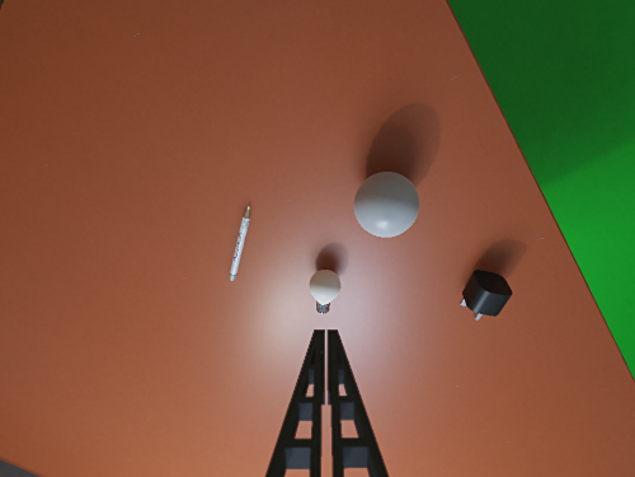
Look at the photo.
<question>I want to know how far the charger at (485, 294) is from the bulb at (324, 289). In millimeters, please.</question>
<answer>167 millimeters.</answer>
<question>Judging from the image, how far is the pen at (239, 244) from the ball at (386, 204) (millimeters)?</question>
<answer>183 millimeters.</answer>
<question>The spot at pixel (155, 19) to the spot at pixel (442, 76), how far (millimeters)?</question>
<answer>235 millimeters.</answer>
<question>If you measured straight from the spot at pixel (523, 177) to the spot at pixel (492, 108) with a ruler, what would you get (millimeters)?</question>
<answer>73 millimeters.</answer>
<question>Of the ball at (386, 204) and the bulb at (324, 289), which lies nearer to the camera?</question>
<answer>The ball.</answer>
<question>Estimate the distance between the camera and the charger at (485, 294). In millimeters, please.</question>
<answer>313 millimeters.</answer>
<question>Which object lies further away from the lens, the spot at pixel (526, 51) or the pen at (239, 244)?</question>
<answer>The spot at pixel (526, 51).</answer>
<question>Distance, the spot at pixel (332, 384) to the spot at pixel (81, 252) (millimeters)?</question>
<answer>424 millimeters.</answer>
